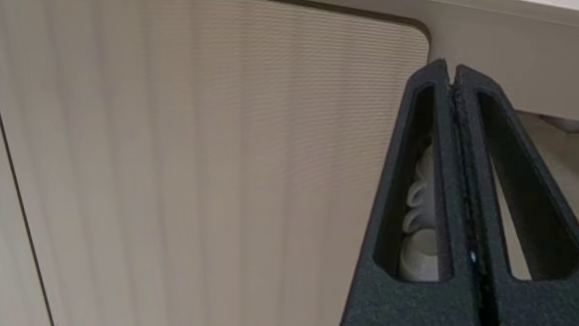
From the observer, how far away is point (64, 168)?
2.367ft

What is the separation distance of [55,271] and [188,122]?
1.010 ft

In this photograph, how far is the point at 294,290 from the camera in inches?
29.63

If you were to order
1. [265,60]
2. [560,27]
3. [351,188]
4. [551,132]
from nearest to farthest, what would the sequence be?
[560,27], [265,60], [351,188], [551,132]

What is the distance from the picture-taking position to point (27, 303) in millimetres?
887

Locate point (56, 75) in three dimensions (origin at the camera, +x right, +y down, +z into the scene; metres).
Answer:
(-0.214, -0.083, 0.647)

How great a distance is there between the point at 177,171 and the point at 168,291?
187 mm

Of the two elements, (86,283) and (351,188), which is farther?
(86,283)

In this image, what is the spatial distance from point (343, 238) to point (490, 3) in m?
0.296

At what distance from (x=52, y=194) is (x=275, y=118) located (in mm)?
282

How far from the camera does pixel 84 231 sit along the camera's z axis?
775 mm

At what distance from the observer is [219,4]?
0.558 meters

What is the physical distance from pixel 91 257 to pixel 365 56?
428 millimetres

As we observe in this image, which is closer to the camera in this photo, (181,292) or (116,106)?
(116,106)

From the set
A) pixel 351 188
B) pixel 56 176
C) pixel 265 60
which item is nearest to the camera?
pixel 265 60

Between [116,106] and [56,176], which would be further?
[56,176]

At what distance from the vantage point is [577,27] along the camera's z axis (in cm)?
49.3

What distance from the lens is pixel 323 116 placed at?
600mm

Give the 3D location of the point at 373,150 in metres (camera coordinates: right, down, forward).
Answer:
(0.078, -0.012, 0.604)

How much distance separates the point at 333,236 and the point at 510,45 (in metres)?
0.277

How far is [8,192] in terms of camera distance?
2.514 ft

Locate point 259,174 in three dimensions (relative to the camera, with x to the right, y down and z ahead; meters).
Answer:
(-0.027, 0.011, 0.663)

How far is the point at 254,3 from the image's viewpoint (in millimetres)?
548
